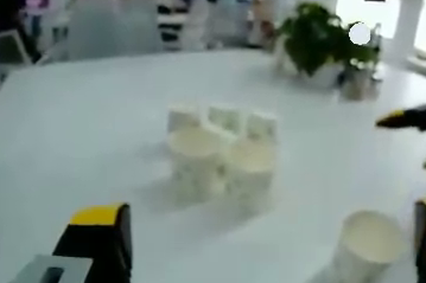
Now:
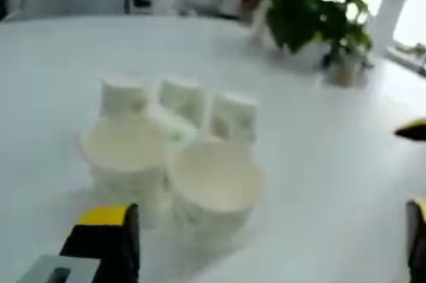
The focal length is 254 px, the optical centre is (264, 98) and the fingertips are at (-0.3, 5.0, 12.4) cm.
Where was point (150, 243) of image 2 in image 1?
[207, 209]
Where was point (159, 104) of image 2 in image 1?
[209, 122]
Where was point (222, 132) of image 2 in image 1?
[256, 137]
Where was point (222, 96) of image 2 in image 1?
[254, 114]
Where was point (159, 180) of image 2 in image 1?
[214, 170]
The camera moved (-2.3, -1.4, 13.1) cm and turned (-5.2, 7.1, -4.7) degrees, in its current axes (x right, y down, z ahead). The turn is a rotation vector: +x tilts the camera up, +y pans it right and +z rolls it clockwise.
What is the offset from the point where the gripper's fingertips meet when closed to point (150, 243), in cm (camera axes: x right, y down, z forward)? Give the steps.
In image 1: (207, 209)
Lens distortion: too large to triangulate
Estimated depth ≈ 17.7 cm
Right of the camera ≈ -9.9 cm
Down from the camera ≈ 12.6 cm
Offset = (right, down, depth) - fingertips = (-9.9, 12.6, 17.7) - (-0.3, 5.0, 12.4) = (-9.6, 7.6, 5.3) cm
Between the fingers? no
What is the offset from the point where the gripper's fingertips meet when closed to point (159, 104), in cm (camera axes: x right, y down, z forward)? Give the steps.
In image 1: (209, 122)
Lens distortion: too large to triangulate
Estimated depth ≈ 27.0 cm
Right of the camera ≈ -11.9 cm
Down from the camera ≈ 0.8 cm
Offset = (right, down, depth) - fingertips = (-11.9, 0.8, 27.0) - (-0.3, 5.0, 12.4) = (-11.6, -4.2, 14.6) cm
Between the fingers? no
